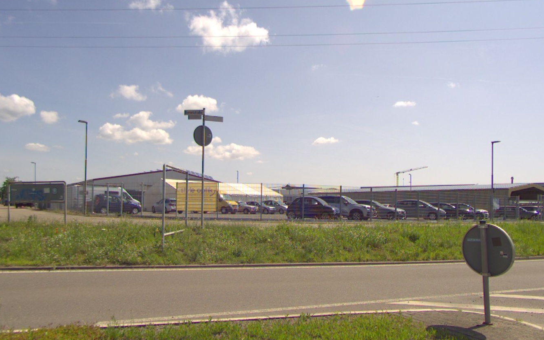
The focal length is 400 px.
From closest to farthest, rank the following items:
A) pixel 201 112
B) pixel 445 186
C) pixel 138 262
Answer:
pixel 138 262
pixel 201 112
pixel 445 186

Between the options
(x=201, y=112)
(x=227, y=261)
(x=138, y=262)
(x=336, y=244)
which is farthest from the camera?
(x=201, y=112)

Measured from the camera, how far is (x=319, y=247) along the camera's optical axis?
413 inches

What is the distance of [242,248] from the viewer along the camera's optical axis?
977 cm

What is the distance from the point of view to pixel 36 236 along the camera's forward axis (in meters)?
9.29

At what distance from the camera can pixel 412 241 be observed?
11.3m

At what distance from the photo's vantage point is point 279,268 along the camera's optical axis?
29.3ft

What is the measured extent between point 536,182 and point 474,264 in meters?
69.4

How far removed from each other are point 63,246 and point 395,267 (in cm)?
770

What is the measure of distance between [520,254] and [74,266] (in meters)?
12.7

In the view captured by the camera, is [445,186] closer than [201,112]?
No

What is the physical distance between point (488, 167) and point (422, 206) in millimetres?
6884

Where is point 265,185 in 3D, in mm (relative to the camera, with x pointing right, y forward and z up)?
(-985, 55775, -2098)

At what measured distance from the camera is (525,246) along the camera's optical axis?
1316cm

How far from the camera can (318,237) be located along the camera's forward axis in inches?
440

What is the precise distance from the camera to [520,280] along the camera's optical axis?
8.47 m

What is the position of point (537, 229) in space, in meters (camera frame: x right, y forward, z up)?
(10.59, 16.86, -2.34)

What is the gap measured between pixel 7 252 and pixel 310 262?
6767 mm

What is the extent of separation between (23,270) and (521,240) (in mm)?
14354

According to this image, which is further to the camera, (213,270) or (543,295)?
(213,270)

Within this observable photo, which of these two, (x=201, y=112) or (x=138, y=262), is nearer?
(x=138, y=262)

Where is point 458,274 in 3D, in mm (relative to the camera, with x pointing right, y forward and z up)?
(3969, 8765, -2161)

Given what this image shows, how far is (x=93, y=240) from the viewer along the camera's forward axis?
9.13 meters
